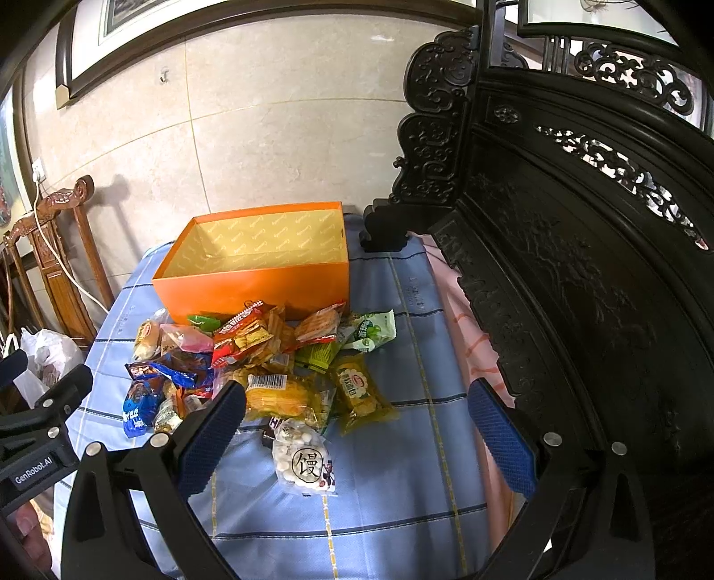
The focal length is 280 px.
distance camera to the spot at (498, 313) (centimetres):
37
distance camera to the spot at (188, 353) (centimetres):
31
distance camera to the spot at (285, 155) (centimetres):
50
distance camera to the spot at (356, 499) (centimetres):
26
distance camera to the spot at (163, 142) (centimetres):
42
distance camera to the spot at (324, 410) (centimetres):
31
